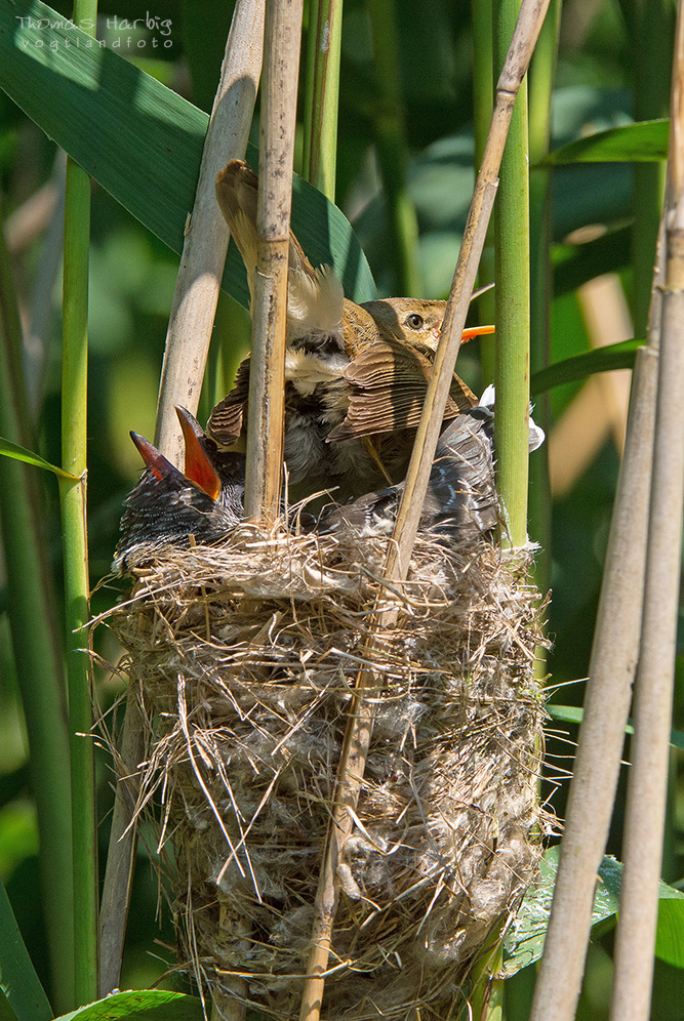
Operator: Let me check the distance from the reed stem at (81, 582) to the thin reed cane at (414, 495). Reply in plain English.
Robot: From the reed stem at (81, 582) to the thin reed cane at (414, 495) it is 85 millimeters.
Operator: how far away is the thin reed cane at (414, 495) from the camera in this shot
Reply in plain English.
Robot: Seen from the camera, the thin reed cane at (414, 495) lies at a depth of 250 millimeters.
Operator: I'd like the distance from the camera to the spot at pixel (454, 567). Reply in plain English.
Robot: In this image, the depth of the spot at pixel (454, 567) is roughly 284 millimeters.
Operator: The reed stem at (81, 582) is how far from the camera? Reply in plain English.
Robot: Measured from the camera, the reed stem at (81, 582) is 297 millimeters away.
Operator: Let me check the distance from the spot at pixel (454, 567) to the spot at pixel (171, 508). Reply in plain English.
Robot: The distance separating the spot at pixel (454, 567) and the spot at pixel (171, 508) is roughly 68 millimeters.
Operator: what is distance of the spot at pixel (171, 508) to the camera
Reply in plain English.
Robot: The distance between the lens and the spot at pixel (171, 508) is 312 millimeters.
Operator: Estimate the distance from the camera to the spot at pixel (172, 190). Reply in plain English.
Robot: The image puts the spot at pixel (172, 190) at a depth of 311 millimeters.
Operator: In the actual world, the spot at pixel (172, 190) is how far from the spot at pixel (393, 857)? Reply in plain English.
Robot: As the crow flies, the spot at pixel (172, 190) to the spot at pixel (393, 857) is 152 millimeters.
